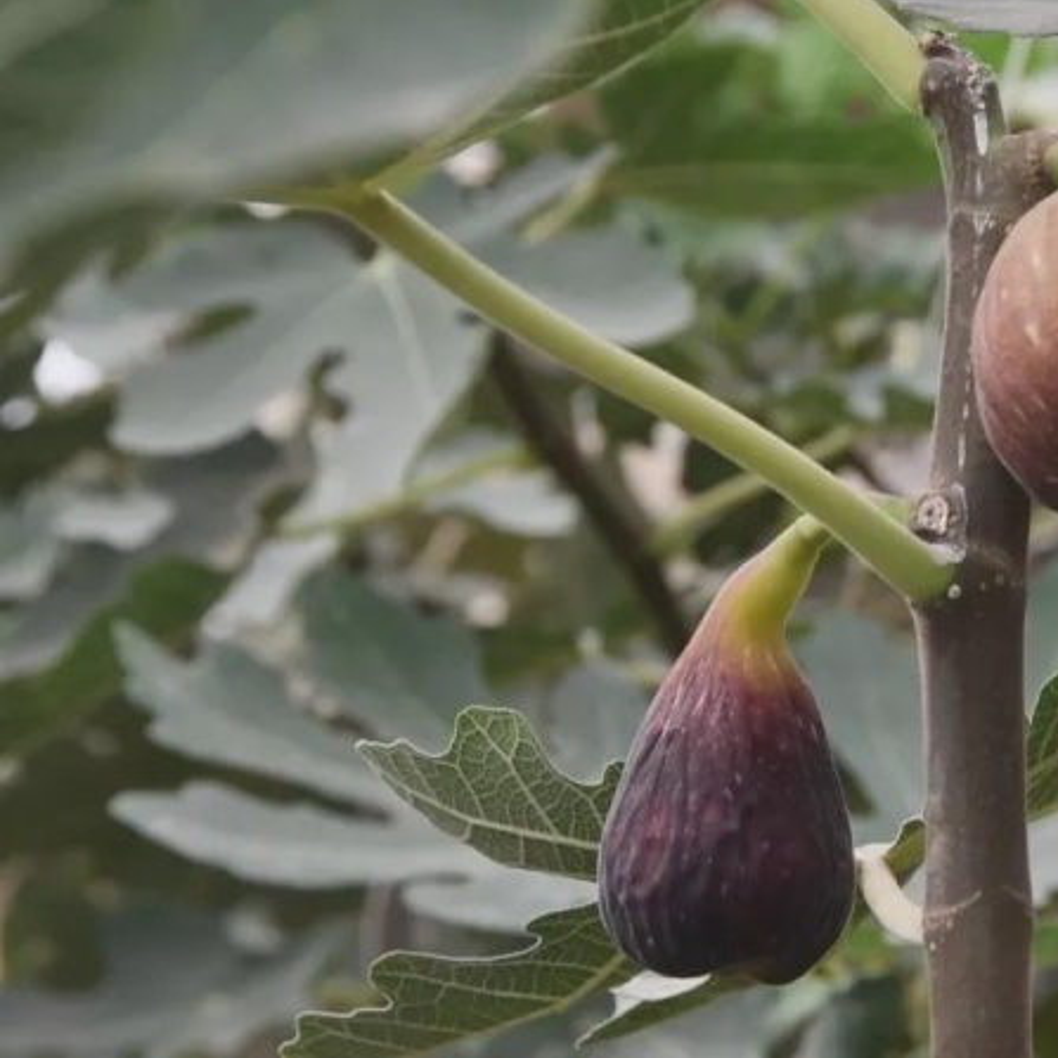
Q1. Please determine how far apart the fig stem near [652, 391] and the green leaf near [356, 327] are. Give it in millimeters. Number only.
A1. 410

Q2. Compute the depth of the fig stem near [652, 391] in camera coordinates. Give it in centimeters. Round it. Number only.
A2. 51

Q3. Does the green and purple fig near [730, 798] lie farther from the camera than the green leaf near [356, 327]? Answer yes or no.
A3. No

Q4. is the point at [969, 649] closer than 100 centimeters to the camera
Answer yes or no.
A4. Yes

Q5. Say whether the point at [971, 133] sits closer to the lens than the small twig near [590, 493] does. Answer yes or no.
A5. Yes

